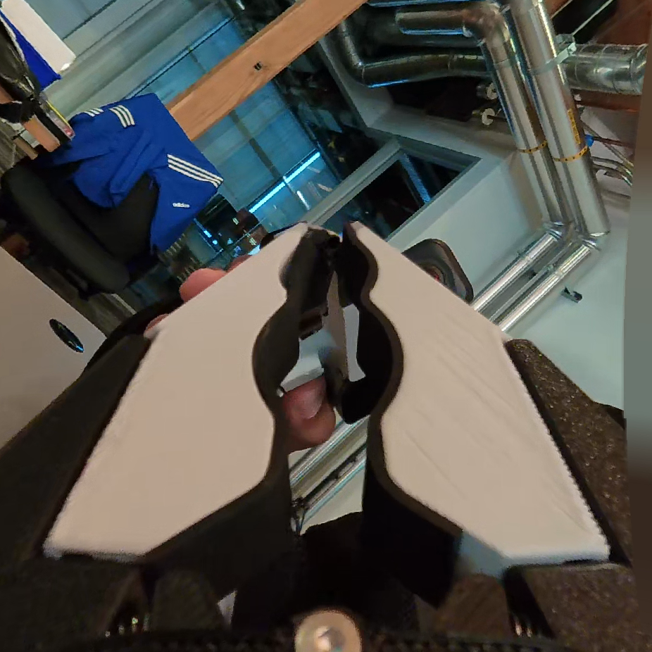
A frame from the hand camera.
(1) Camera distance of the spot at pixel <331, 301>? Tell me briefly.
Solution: The spot at pixel <331, 301> appears at a camera distance of 0.17 m.
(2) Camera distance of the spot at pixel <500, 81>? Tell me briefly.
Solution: The spot at pixel <500, 81> appears at a camera distance of 2.73 m.
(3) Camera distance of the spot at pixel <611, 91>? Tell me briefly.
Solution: The spot at pixel <611, 91> appears at a camera distance of 2.46 m.
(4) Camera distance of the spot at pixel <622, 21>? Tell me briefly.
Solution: The spot at pixel <622, 21> appears at a camera distance of 2.86 m.
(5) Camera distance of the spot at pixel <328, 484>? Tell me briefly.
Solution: The spot at pixel <328, 484> appears at a camera distance of 3.07 m.
